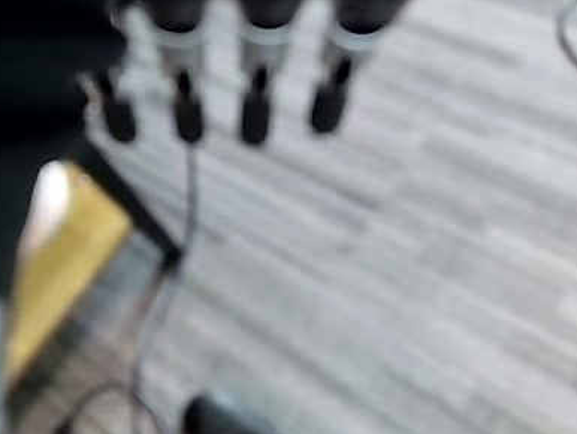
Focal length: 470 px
Camera distance of pixel (x=120, y=374)? (Unit: meters) Answer: ~0.581 meters
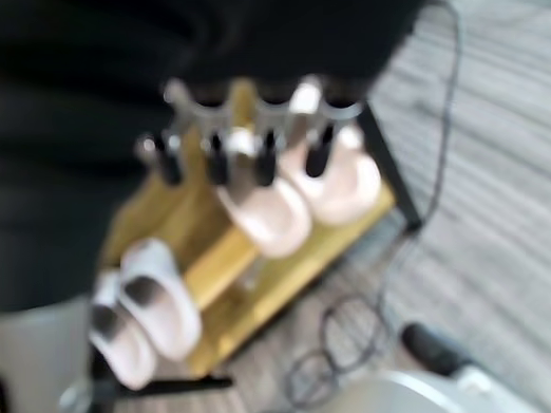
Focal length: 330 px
Camera distance of pixel (x=105, y=189)? (Unit: meters) Answer: ~0.066 meters
